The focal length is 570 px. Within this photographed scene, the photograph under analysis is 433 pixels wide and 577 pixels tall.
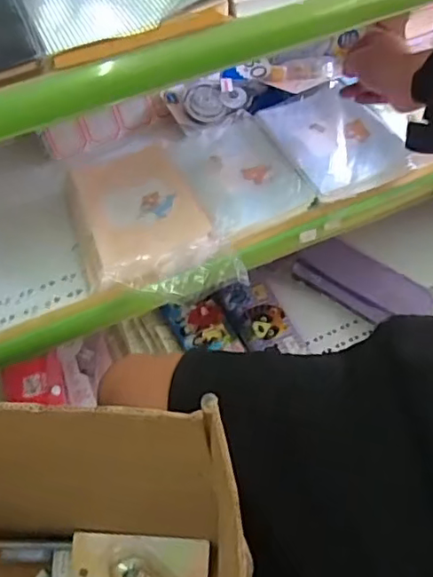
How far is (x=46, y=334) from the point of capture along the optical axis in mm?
615

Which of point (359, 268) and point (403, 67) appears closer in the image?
point (403, 67)

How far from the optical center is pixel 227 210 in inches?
26.32

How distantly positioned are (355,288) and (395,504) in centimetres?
57.5

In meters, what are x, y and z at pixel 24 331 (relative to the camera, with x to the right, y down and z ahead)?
(-0.203, 0.042, 0.605)

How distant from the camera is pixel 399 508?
0.38 metres

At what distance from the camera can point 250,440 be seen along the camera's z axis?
16.73 inches

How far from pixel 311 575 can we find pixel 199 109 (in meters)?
0.59

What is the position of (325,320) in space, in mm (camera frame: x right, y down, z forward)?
(175, 47, 942)

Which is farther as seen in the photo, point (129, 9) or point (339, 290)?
point (339, 290)

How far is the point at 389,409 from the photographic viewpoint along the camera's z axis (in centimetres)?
39.6

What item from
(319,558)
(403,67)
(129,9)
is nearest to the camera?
(319,558)

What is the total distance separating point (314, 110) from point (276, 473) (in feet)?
1.65

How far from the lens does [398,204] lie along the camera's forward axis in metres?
0.71

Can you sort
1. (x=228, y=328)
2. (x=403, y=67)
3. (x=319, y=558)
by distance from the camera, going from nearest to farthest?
(x=319, y=558), (x=403, y=67), (x=228, y=328)

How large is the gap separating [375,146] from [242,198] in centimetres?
17.9

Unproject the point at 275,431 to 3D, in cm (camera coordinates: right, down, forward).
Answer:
(4.1, 9.9, 42.3)

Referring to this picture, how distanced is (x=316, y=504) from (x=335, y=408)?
6.3 cm

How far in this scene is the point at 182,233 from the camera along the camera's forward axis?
0.62 meters

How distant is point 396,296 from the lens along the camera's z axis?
925 millimetres

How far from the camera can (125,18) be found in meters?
0.43

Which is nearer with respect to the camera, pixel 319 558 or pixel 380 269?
pixel 319 558

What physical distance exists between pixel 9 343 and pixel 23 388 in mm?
267
